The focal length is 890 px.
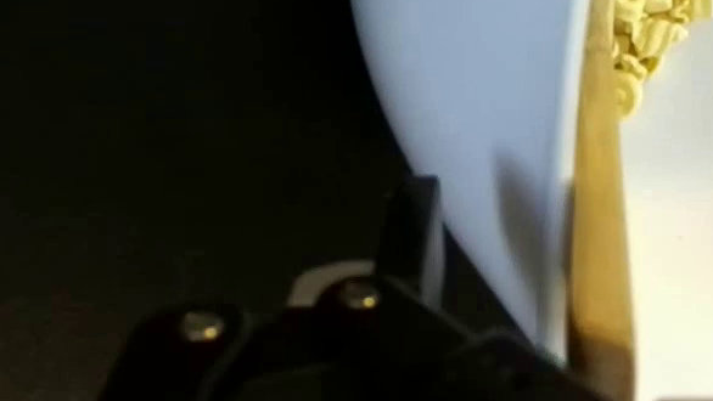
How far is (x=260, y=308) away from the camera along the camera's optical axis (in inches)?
13.10

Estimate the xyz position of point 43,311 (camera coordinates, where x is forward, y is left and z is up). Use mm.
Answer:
(287, 89, -32)

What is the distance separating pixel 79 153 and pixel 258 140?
0.187ft

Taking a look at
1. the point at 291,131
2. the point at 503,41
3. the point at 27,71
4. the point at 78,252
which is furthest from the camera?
the point at 291,131

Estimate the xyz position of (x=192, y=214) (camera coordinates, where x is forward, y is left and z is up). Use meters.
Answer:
(0.304, 0.051, -0.004)

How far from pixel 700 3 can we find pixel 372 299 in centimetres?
29.3

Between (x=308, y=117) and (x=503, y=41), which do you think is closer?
(x=503, y=41)

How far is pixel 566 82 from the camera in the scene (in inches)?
5.64

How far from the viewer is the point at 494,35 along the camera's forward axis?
0.534ft

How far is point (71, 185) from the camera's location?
10.95 inches

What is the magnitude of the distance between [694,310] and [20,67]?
9.12 inches

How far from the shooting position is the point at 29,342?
0.943 ft

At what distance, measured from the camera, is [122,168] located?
28.5 cm

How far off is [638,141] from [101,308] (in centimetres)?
21.5

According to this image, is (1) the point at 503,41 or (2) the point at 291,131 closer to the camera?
(1) the point at 503,41

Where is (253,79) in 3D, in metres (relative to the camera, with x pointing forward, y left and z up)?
(0.300, 0.033, 0.040)

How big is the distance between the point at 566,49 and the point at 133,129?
0.568 ft

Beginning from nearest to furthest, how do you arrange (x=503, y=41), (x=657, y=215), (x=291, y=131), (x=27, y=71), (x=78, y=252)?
(x=503, y=41)
(x=27, y=71)
(x=78, y=252)
(x=291, y=131)
(x=657, y=215)

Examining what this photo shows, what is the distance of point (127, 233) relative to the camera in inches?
11.55

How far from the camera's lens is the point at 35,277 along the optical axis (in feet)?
0.924

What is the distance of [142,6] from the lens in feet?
0.892

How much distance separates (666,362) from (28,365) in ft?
0.650
